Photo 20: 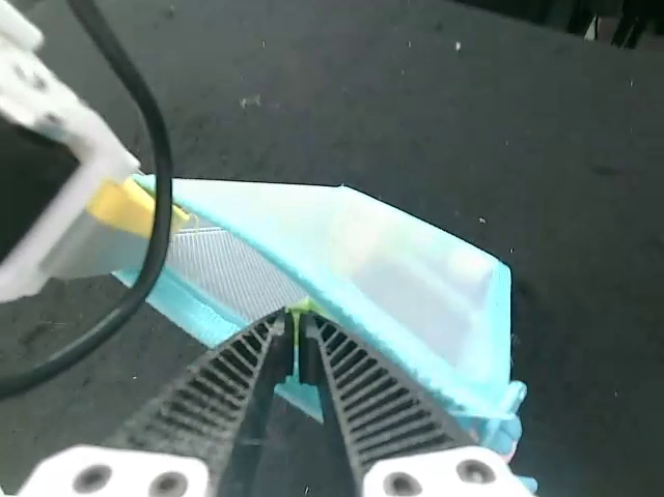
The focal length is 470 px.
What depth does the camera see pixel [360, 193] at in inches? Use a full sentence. From where the picture was taken, pixel [360, 193] is about 12.5 in away.
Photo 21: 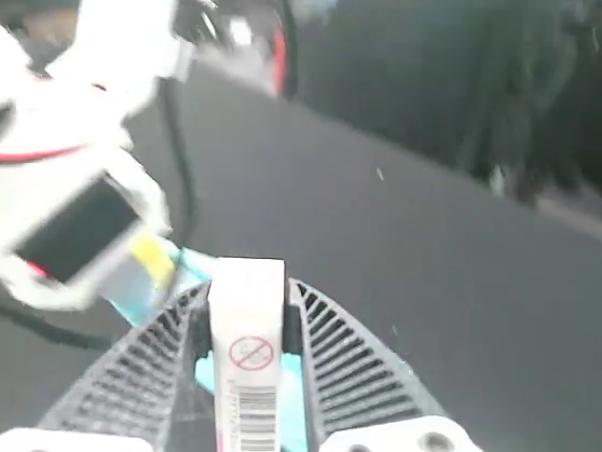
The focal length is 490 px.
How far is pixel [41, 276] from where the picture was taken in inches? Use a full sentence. The distance from the camera to pixel [41, 276] is 5.3 in.
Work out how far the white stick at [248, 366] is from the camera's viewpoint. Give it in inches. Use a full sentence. The range from the camera to the white stick at [248, 366] is 5.0 in.
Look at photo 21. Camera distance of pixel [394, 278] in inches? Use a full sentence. The camera is separated from pixel [394, 278] by 16.1 in.
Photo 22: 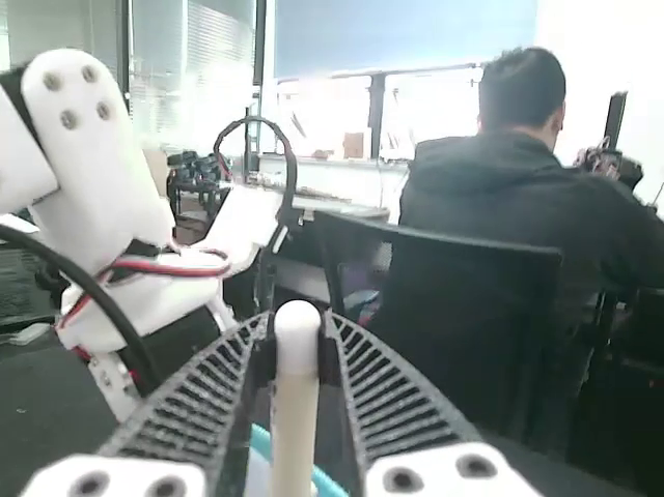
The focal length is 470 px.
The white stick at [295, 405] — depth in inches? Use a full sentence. From the look of it, the white stick at [295, 405] is 5.2 in from the camera.
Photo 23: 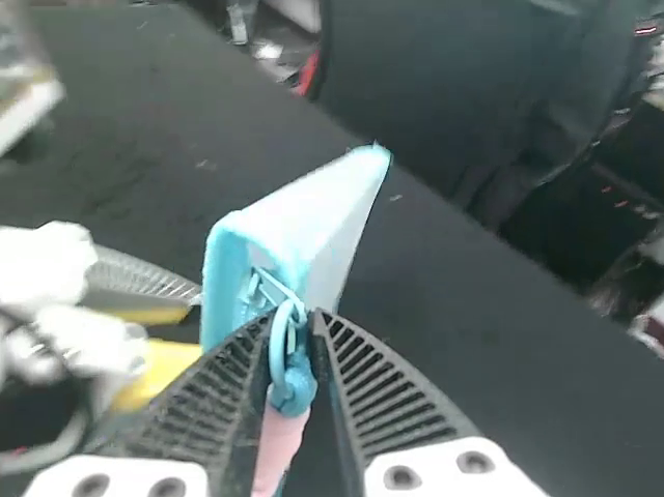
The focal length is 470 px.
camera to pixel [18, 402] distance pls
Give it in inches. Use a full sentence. The distance from the camera to pixel [18, 402] is 5.8 in.
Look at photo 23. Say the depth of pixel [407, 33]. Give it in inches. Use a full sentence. The range from the camera to pixel [407, 33] is 24.0 in.
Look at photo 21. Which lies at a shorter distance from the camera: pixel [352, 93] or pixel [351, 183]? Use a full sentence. Comparing pixel [352, 93] and pixel [351, 183], the smaller distance from the camera belongs to pixel [351, 183].
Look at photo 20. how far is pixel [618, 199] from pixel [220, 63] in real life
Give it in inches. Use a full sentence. A string stretched from pixel [220, 63] to pixel [618, 199] would measure 13.1 in.
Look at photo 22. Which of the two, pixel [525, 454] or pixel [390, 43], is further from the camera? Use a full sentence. Of pixel [525, 454] and pixel [390, 43], the one farther from the camera is pixel [390, 43].
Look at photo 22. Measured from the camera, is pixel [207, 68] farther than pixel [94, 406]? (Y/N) Y.
